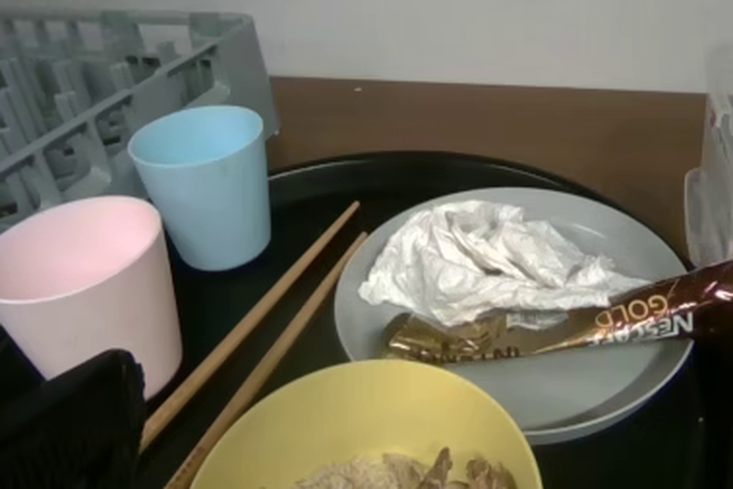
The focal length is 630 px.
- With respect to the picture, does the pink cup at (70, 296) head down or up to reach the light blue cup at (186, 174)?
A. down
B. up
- B
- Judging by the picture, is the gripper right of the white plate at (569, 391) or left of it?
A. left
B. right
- A
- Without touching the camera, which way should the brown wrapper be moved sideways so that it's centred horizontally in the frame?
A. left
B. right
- A
